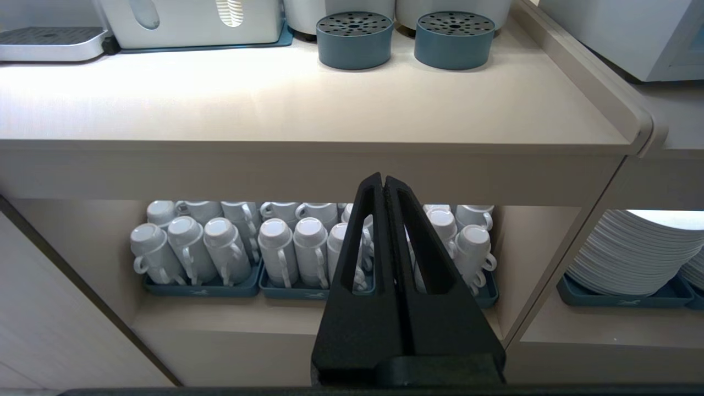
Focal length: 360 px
### The spot at <400, 138> is it farther from camera than the spot at <264, 331>? Write 1 for yes and 0 for no.
0

### So how far away from us is the spot at <504, 178> in this picture in centimeters?
43.6

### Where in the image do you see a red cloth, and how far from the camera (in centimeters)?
Red cloth not found.

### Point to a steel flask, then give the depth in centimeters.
No steel flask in this image.

### From the camera, how far is the counter at <308, 109> in centimeters?
46.3

